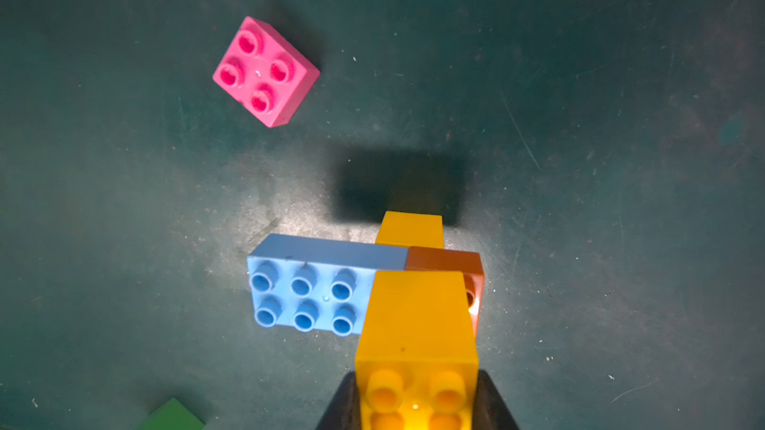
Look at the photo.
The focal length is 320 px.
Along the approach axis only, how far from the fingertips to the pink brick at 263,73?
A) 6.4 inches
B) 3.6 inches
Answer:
B
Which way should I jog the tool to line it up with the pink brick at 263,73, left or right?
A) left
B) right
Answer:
A
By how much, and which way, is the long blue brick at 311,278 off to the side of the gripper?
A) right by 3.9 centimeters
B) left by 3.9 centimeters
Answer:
B
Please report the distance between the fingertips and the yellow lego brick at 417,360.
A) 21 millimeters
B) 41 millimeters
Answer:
A
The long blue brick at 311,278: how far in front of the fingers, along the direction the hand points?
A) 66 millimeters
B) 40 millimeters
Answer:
B
